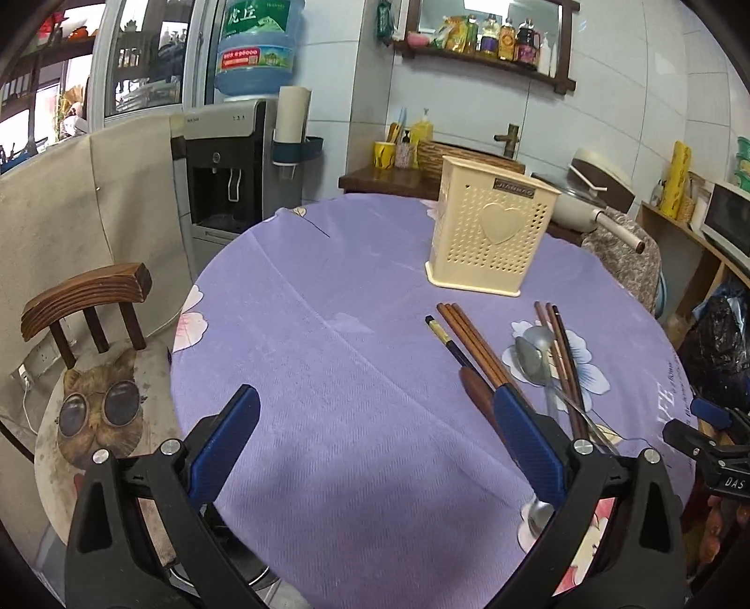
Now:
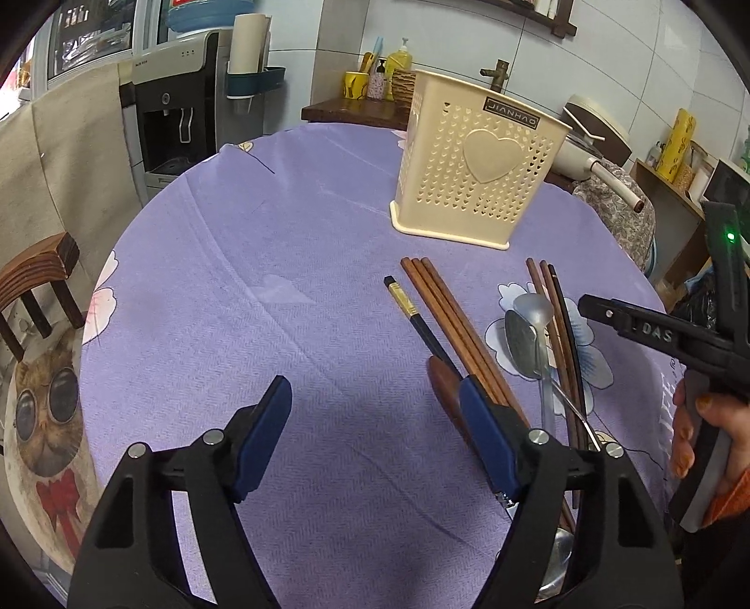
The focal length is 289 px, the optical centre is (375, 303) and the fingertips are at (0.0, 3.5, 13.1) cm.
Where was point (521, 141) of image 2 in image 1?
[523, 209]
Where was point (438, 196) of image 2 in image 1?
[463, 257]
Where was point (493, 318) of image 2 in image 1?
[507, 344]
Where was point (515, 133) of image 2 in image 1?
[518, 204]
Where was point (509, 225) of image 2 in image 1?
[519, 276]
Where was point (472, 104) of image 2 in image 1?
[485, 184]
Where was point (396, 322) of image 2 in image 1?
[435, 346]
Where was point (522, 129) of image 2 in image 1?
[523, 200]
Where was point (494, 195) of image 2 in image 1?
[505, 253]
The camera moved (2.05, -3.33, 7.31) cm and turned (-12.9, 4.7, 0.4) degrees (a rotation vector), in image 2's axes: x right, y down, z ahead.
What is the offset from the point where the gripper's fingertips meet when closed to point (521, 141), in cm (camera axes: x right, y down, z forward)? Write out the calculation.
Same point in image 1: (523, 209)
Lens distortion: too large to triangulate
Depth ≈ 19.4 cm
Right of the camera ≈ 12.5 cm
Down from the camera ≈ -13.8 cm
Offset = (right, down, depth) - fingertips = (12.5, -13.8, 19.4) - (0.0, 3.5, 13.1) = (12.5, -17.3, 6.3) cm
Between the fingers? no
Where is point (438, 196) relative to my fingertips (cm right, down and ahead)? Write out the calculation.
Same point in image 1: (463, 257)
Lens distortion: small
With the camera's turn undone = (463, 257) rotated by (12.9, -4.7, -0.4) degrees = (442, 188)
Shift in y = 188 - 196 = -8 px, too small to triangulate
Depth ≈ 24.8 cm
Right of the camera ≈ 5.8 cm
Down from the camera ≈ -9.8 cm
Offset = (right, down, depth) - fingertips = (5.8, -9.8, 24.8) - (0.0, 3.5, 13.1) = (5.8, -13.3, 11.7) cm
Between the fingers? no
